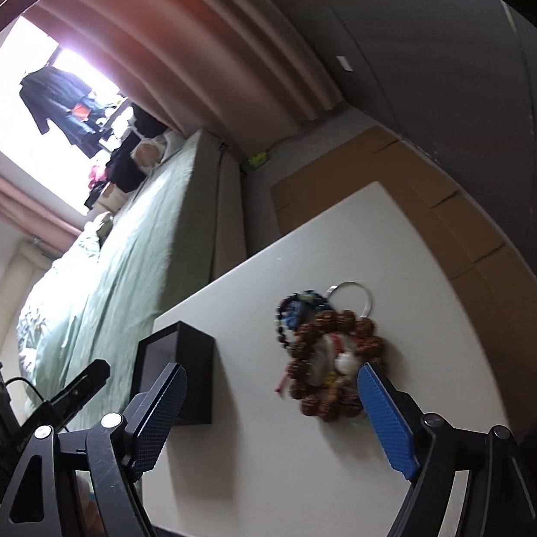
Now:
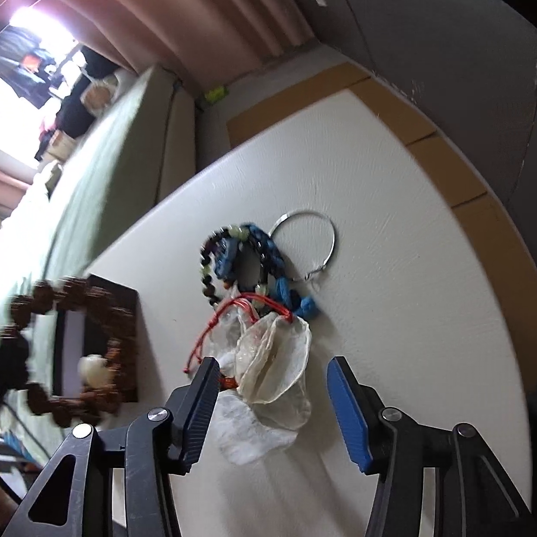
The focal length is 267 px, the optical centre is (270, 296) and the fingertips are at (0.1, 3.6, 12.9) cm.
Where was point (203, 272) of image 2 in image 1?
[277, 324]
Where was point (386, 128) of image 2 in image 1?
[405, 217]
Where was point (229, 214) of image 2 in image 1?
[293, 281]
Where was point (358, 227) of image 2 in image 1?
[386, 292]
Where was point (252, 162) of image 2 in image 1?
[307, 242]
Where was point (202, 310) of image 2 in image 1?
[275, 352]
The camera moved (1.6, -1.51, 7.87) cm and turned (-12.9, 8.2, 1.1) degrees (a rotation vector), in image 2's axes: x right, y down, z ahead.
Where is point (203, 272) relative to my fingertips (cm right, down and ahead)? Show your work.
Same point in image 1: (277, 324)
Lens distortion: small
With the camera's turn undone = (277, 324) rotated by (12.9, -8.2, -1.1) degrees = (238, 264)
Parallax in x = 238 - 203 = 35 px
Pixels from centre = 238 - 270 = -32 px
Depth = (focal length · move right - pixels from centre · move ahead) / parallax = (267 · 1.6 - (-32) · 7.87) / 35 = (427.2 - (-251.84)) / 35 = 679.04 / 35 = 19.4 cm
Right of the camera = (x - centre x) · depth / focal length = (203 - 270) · 19.4 / 267 = -4.9 cm
Down from the camera = (y - centre y) · depth / focal length = (272 - 296) · 19.4 / 267 = -1.7 cm
Offset = (right, down, depth) - fingertips = (-4.9, -1.7, 19.4) - (0.1, 3.6, 12.9) = (-5.0, -5.3, 6.5) cm
Between the fingers? no
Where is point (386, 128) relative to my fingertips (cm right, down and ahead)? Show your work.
Same point in image 1: (405, 217)
Lens distortion: too large to triangulate
Estimated depth ≈ 15.6 cm
Right of the camera ≈ 8.6 cm
Down from the camera ≈ -12.5 cm
Offset = (right, down, depth) - fingertips = (8.6, -12.5, 15.6) - (0.1, 3.6, 12.9) = (8.5, -16.1, 2.7) cm
Between the fingers? no
